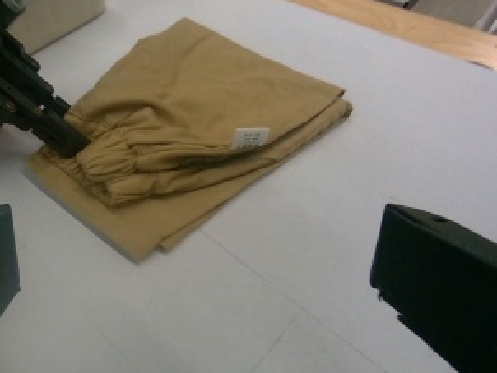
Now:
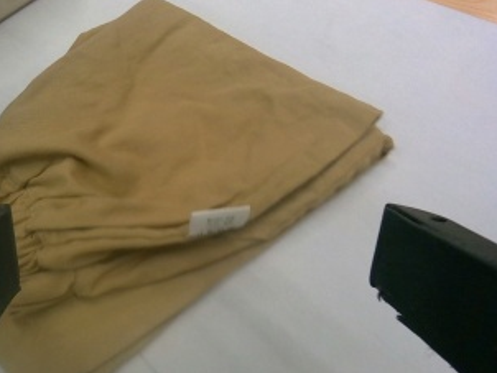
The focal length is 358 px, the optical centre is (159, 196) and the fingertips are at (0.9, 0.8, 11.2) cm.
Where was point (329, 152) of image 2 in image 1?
[313, 110]
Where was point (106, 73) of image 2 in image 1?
[161, 62]
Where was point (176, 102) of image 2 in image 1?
[209, 83]
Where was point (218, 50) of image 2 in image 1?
[233, 53]
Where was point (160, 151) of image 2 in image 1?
[201, 111]
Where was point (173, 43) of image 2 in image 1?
[203, 48]
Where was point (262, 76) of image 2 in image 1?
[264, 69]
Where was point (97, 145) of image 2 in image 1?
[163, 102]
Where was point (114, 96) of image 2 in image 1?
[168, 77]
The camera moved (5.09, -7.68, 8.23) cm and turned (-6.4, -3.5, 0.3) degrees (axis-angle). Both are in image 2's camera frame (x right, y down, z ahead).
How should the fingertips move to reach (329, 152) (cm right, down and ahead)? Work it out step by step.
Match in image 1: (313, 110)
Lens distortion: small
With the camera's turn undone = (313, 110) rotated by (6.4, 3.5, -0.3) degrees = (345, 62)
Parallax in y = 62 − 152 = -90 px
Pixels from centre = 62 − 196 = -134 px
Depth = (focal length × move down − pixels from centre × move ahead) ÷ parallax = (358 × (-7.68) − (-134) × 8.23) ÷ (-90) = (-2749.44 − (-1102.82)) ÷ (-90) = -1646.62 ÷ (-90) = 18.3 cm
Right of the camera = (x − centre x) × depth ÷ focal length = (329 − 159) × 18.3 ÷ 358 = 8.7 cm
Down from the camera = (y − centre y) × depth ÷ focal length = (152 − 196) × 18.3 ÷ 358 = -2.2 cm
Offset = (right, down, depth) − fingertips = (8.7, -2.2, 18.3) − (0.9, 0.8, 11.2) = (7.8, -3.0, 7.1) cm
Would the fingertips close on that exact spot? no
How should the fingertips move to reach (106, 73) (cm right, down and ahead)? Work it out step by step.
Match in image 1: (161, 62)
Lens distortion: small
With the camera's turn undone = (161, 62) rotated by (6.4, 3.5, -0.3) degrees = (183, 14)
Parallax in x = 183 − 106 = 77 px
Pixels from centre = 183 − 159 = 24 px
Depth = (focal length × move right − pixels from centre × move ahead) ÷ parallax = (358 × 5.09 − 24 × 8.23) ÷ 77 = (1822.22 − 197.52) ÷ 77 = 1624.7 ÷ 77 = 21.1 cm
Right of the camera = (x − centre x) × depth ÷ focal length = (106 − 159) × 21.1 ÷ 358 = -3.1 cm
Down from the camera = (y − centre y) × depth ÷ focal length = (73 − 196) × 21.1 ÷ 358 = -7.2 cm
Offset = (right, down, depth) − fingertips = (-3.1, -7.2, 21.1) − (0.9, 0.8, 11.2) = (-4.0, -8.0, 9.9) cm
Would the fingertips close on that exact spot? no
